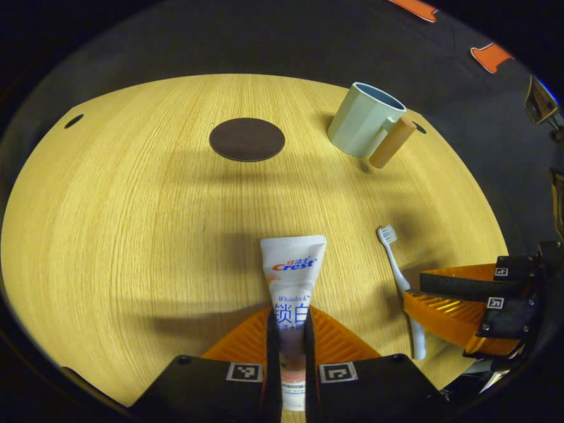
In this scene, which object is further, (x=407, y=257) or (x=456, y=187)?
(x=456, y=187)

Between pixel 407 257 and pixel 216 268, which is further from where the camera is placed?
pixel 407 257

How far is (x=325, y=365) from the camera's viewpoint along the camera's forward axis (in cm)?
6.2

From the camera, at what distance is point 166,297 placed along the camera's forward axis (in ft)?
0.440

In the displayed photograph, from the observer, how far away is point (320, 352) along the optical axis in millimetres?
80

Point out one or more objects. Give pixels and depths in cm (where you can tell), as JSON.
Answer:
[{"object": "light blue cup", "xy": [360, 120], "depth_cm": 23.2}, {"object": "white toothpaste tube", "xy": [292, 268], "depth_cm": 13.1}, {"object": "toothbrush", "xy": [396, 268], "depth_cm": 18.8}, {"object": "dark round coaster", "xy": [247, 139], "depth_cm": 24.5}, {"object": "wooden table", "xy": [106, 244]}]

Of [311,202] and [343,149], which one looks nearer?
[311,202]

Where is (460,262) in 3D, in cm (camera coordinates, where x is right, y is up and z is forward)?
(28.5, -8.9, 21.9)

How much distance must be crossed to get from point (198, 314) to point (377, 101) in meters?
0.321

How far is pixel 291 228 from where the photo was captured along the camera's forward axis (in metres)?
0.192

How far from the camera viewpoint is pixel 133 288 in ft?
0.425

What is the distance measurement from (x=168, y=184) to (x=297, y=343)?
203mm

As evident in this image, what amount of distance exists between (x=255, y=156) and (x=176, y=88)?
305 millimetres

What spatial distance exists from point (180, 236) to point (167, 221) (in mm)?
22

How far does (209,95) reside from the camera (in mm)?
297

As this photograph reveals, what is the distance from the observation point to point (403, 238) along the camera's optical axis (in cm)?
21.6

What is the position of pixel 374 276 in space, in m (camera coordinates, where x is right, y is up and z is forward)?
(0.096, -0.076, 0.183)

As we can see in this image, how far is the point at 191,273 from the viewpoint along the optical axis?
0.493 feet
